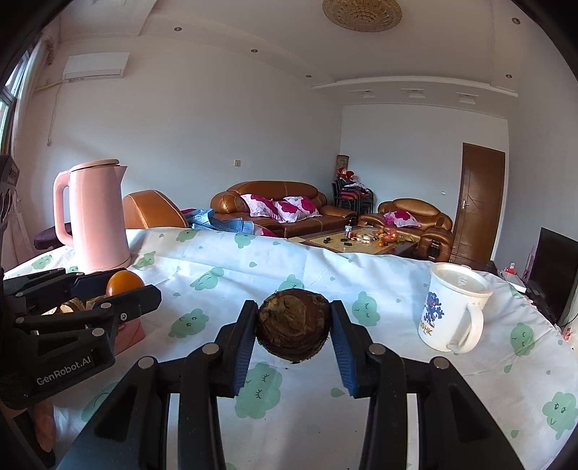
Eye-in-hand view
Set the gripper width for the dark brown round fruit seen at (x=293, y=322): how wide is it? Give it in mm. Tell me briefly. 35mm
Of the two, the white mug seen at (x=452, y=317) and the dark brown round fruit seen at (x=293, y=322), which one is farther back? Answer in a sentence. The farther one is the white mug.
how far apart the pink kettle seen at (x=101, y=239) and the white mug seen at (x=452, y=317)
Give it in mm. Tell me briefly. approx 578mm
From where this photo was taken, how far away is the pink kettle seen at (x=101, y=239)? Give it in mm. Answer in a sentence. The depth is 311mm.
